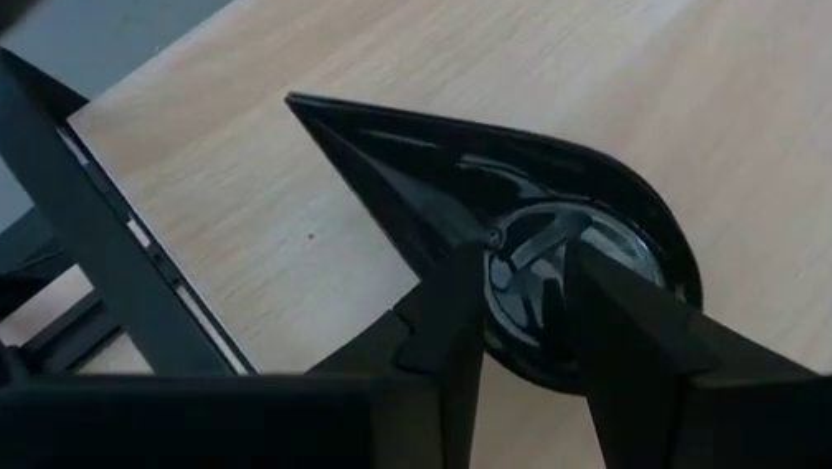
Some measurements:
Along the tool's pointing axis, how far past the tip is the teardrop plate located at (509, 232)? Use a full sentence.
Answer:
The remaining forward travel before the fingers are even with the teardrop plate located at (509, 232) is 0.005 meters.
